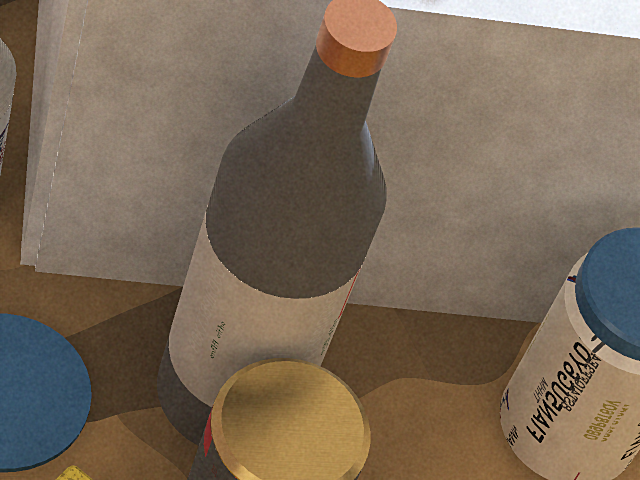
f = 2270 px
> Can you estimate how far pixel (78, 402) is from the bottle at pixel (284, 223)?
~0.205 m
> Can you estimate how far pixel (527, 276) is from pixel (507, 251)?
~0.027 m
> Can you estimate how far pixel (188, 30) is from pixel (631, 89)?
~0.208 m
